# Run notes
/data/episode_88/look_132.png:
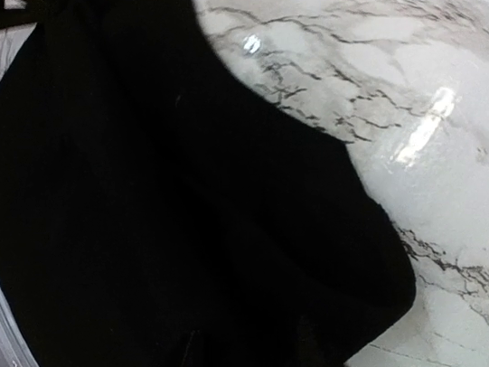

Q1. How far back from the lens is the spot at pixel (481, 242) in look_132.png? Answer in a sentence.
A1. Its depth is about 0.091 m.

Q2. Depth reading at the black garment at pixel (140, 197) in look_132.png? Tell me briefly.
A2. Around 0.145 m.

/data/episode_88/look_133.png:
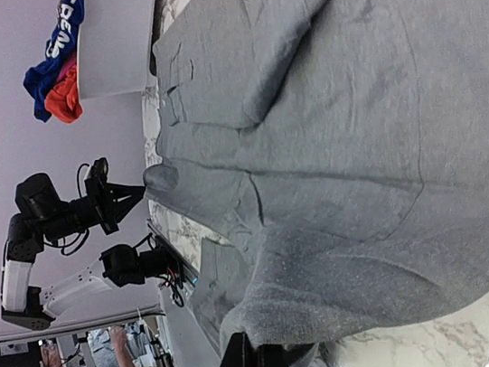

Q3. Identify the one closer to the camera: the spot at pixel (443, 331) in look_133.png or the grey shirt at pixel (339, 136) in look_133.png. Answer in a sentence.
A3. I'd say the spot at pixel (443, 331) in look_133.png.

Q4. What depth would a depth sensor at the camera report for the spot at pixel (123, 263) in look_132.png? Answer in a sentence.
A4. It's roughly 0.152 m from the lens.

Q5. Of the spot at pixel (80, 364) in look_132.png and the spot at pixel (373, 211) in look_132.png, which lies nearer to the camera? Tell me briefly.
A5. The spot at pixel (373, 211) in look_132.png.

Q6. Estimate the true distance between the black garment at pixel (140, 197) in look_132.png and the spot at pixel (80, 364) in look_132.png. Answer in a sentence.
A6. They're about 0.125 m apart.

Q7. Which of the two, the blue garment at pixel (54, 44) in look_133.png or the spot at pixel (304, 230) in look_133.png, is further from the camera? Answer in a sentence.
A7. The blue garment at pixel (54, 44) in look_133.png is further.

